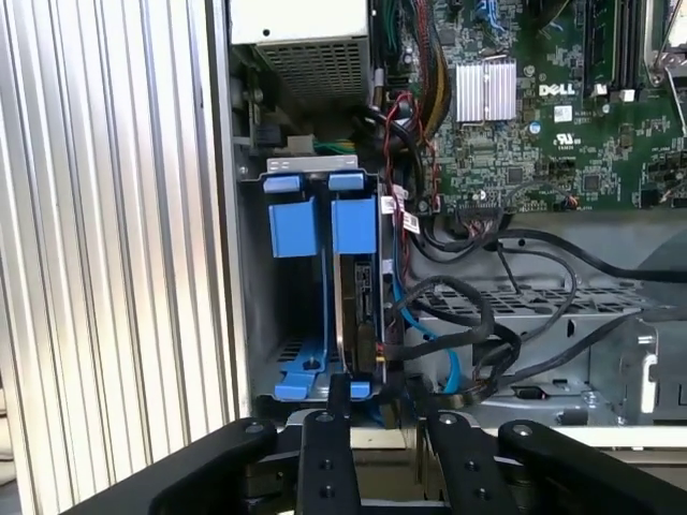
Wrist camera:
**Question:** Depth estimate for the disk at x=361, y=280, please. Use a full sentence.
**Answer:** The disk at x=361, y=280 appears at a camera distance of 21.4 centimeters.

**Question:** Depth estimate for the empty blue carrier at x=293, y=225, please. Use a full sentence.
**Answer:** The empty blue carrier at x=293, y=225 appears at a camera distance of 20.8 centimeters.

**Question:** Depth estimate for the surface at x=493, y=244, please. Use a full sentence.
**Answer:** The surface at x=493, y=244 appears at a camera distance of 33.2 centimeters.

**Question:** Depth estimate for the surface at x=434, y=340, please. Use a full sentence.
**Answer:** The surface at x=434, y=340 appears at a camera distance of 18.2 centimeters.

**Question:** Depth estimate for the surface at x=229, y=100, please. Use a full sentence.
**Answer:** The surface at x=229, y=100 appears at a camera distance of 19.4 centimeters.

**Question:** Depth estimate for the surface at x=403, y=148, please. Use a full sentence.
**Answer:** The surface at x=403, y=148 appears at a camera distance of 28.5 centimeters.

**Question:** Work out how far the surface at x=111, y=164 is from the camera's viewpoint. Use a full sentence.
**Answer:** The surface at x=111, y=164 has a depth from the camera of 37.2 centimeters.

